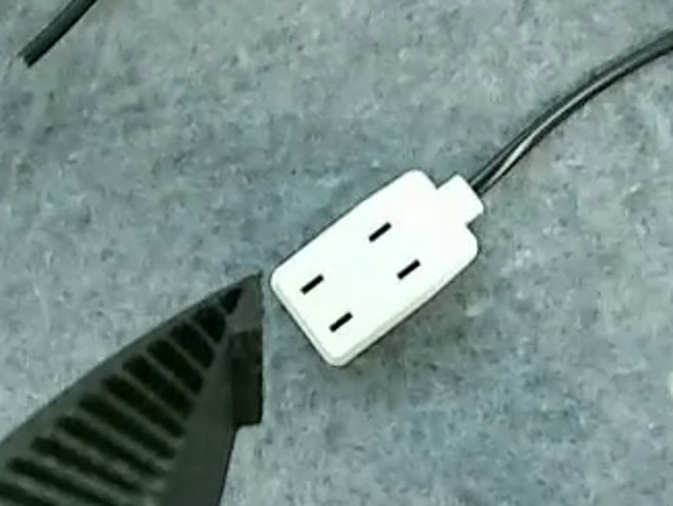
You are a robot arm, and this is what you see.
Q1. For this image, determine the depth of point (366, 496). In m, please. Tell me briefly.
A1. The estimated depth of point (366, 496) from the camera is 0.259 m.

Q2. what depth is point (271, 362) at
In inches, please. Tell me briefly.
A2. Looking through the camera, point (271, 362) is about 10.2 in away.

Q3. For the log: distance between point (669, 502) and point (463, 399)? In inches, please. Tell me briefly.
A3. A straight line from point (669, 502) to point (463, 399) would be 2.3 in long.

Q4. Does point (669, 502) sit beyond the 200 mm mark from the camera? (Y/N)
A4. Y

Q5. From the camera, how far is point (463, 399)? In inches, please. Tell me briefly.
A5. Point (463, 399) sits 10.0 in from the camera.

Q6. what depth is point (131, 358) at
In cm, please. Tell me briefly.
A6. Point (131, 358) is at a depth of 11.3 cm.

